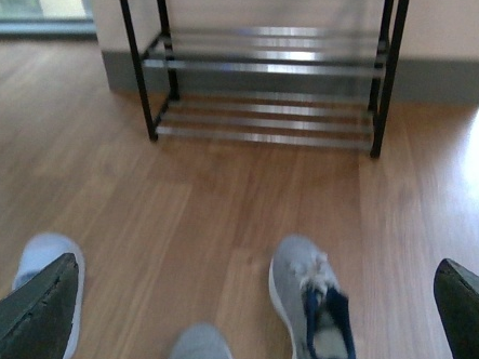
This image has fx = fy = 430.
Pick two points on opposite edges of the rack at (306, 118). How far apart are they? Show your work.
Physical size ≈ 55.4 cm
Edge pixels: (127, 32), (402, 32)
Apparent size = 402 − 127 = 275 px
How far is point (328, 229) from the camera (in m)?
0.760
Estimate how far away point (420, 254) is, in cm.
70.7
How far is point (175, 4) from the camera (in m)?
1.046
